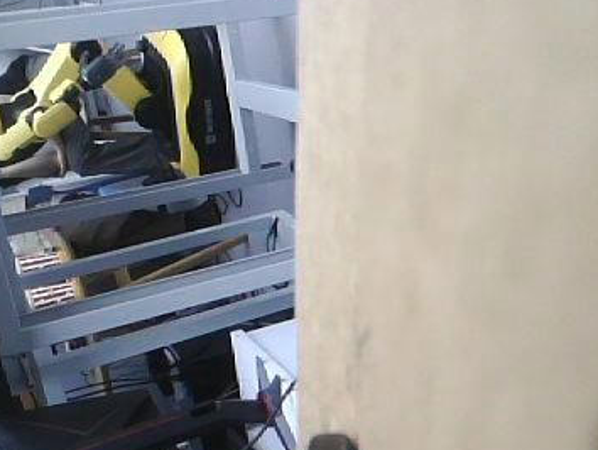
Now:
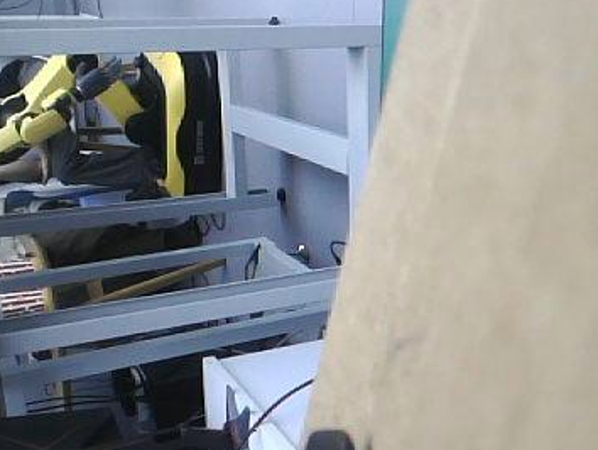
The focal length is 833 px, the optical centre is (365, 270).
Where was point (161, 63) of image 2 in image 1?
[163, 44]
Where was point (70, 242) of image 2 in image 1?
[93, 232]
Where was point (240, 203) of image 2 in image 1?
[255, 178]
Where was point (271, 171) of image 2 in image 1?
[281, 143]
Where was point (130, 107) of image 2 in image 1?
[138, 92]
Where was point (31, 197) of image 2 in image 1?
[51, 191]
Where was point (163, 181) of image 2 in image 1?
[177, 164]
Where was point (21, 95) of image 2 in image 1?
[29, 90]
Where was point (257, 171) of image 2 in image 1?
[268, 144]
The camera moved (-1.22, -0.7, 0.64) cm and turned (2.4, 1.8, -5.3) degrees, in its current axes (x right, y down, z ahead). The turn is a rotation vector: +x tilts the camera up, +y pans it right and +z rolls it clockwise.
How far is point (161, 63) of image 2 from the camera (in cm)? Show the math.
In image 1: (163, 44)
Lens distortion: small
Without the rotation = (163, 44) rotated by (-2.4, -1.8, 5.3) degrees = (158, 61)
Parallax in x = 158 − 161 = -3 px, too small to triangulate
Depth ≈ 312.5 cm
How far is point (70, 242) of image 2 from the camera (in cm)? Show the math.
In image 1: (93, 232)
Lens distortion: small
Without the rotation = (93, 232) rotated by (-2.4, -1.8, 5.3) degrees = (67, 240)
Parallax in x = 67 − 70 = -3 px, too small to triangulate
Depth ≈ 292.8 cm
